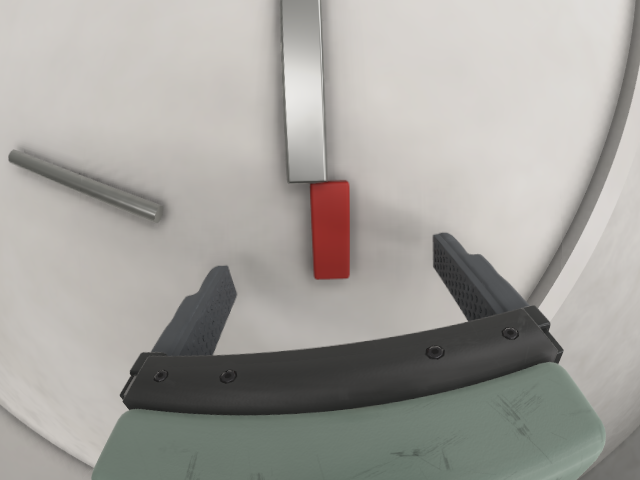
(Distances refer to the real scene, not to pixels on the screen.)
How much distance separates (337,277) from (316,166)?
68 millimetres

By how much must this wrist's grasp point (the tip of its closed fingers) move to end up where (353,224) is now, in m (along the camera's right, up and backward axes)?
(0.014, 0.023, -0.020)

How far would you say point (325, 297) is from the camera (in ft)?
0.67

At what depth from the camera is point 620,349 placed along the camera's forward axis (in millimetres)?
1423

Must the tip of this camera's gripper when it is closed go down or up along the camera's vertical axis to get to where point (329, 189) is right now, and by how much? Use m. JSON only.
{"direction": "up", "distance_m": 0.042}

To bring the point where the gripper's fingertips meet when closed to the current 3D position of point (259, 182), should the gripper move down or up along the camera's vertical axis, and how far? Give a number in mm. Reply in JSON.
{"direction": "up", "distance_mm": 47}

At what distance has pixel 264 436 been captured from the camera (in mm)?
51

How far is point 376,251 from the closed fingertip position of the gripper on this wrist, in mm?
40

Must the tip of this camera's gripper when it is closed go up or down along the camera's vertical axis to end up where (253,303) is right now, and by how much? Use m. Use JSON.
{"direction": "down", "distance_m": 0.030}

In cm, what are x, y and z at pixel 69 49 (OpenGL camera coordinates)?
(-17.4, 13.3, -13.4)

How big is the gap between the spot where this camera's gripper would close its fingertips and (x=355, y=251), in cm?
3.2

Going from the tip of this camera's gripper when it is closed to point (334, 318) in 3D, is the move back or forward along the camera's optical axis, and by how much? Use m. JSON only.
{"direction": "forward", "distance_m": 0.046}

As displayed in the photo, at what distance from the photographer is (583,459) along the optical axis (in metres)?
0.03

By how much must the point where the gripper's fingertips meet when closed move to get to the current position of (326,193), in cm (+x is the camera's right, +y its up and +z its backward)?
(-0.3, 4.0, -0.4)

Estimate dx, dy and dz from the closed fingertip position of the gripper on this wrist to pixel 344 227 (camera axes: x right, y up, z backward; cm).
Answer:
(0.8, 2.1, -1.1)

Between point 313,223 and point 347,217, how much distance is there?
1.9 centimetres

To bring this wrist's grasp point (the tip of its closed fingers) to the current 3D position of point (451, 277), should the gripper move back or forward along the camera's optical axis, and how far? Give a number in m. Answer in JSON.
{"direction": "back", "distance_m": 0.032}

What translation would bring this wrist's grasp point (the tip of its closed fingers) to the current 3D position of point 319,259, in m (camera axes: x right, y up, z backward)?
(-0.006, 0.003, -0.018)

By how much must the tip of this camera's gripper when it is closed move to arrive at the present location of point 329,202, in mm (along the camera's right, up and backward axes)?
(-1, 35, -6)
